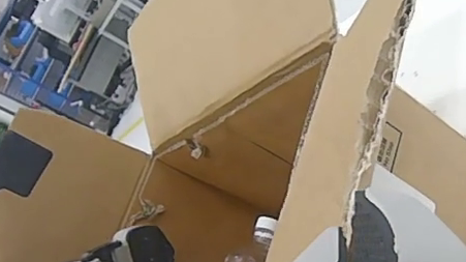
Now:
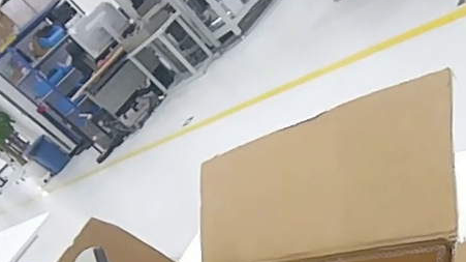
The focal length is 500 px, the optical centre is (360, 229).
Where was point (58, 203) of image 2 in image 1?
hidden
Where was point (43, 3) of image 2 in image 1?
[4, 1]
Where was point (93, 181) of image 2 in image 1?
hidden
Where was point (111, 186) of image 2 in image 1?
hidden
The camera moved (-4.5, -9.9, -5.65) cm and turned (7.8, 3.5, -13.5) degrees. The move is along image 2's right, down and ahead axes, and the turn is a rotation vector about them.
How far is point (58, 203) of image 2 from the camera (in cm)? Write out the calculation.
Match in image 1: hidden, so can't triangulate
Depth by eye: about 520.5 cm
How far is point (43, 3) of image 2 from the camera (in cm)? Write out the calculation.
Match in image 1: (4, 1)
Lens distortion: too large to triangulate
Depth by eye: about 566.4 cm
